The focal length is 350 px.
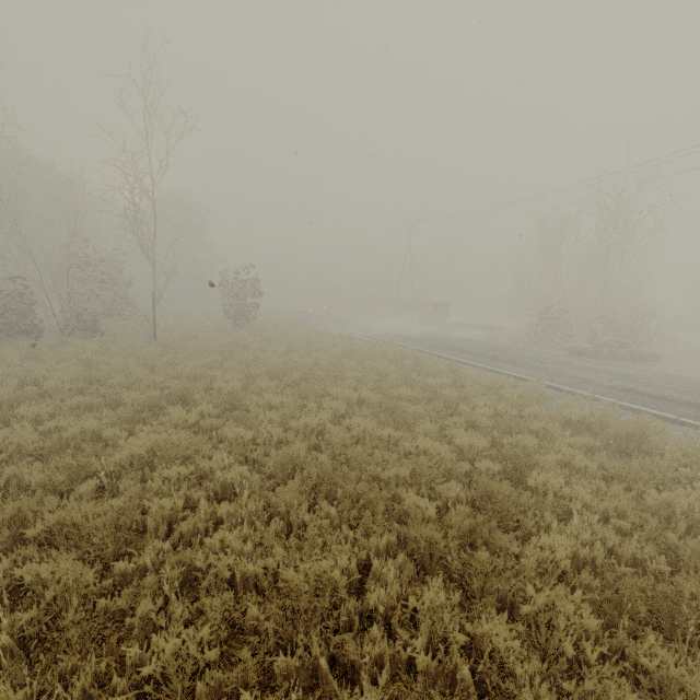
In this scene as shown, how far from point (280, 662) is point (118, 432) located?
584cm

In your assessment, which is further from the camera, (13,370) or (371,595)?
(13,370)

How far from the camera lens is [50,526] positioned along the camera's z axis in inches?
173

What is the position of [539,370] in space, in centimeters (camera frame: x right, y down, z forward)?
(791, 84, 1459)

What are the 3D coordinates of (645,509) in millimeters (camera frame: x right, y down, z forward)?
(4537, 2440, 5367)

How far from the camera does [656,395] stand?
11.1m

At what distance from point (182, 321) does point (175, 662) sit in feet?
98.2

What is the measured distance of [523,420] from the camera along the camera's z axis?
8.86 m

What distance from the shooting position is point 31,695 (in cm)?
270

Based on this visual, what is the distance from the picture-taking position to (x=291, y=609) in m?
3.17

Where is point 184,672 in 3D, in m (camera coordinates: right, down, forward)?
(-1.43, 2.77, 3.01)

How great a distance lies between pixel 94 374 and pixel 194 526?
8469mm

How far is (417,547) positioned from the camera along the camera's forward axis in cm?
429

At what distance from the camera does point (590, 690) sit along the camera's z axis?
8.67 ft

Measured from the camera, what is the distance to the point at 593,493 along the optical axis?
5.58 metres

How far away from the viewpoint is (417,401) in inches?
392

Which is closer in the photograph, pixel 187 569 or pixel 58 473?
pixel 187 569

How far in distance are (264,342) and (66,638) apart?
16.3 m

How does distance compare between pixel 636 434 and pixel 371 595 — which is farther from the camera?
pixel 636 434

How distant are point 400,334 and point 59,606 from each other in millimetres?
24101

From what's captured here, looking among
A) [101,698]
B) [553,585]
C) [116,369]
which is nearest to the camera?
[101,698]

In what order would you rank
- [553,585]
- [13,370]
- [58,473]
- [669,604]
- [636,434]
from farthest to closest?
[13,370] > [636,434] > [58,473] > [553,585] > [669,604]
